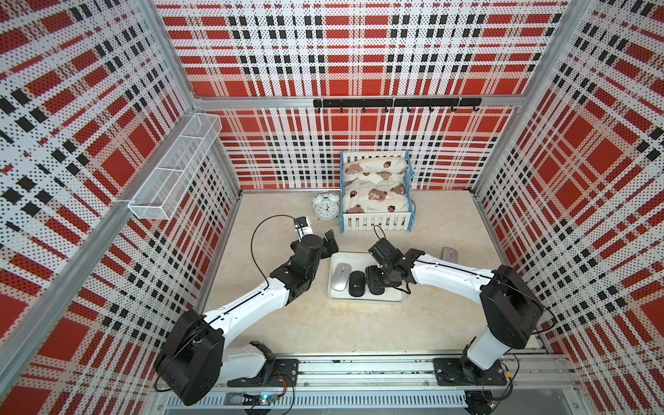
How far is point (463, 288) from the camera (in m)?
0.52
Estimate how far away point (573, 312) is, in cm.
75.2
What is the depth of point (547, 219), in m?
0.84
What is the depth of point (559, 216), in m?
0.80
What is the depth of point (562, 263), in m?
0.79
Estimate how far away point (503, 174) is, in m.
1.08
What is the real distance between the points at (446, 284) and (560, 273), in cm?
51.7
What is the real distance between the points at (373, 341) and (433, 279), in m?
0.36
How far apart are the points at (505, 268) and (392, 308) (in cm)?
46.7
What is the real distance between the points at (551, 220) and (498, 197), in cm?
30.9
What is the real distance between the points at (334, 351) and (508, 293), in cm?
53.6
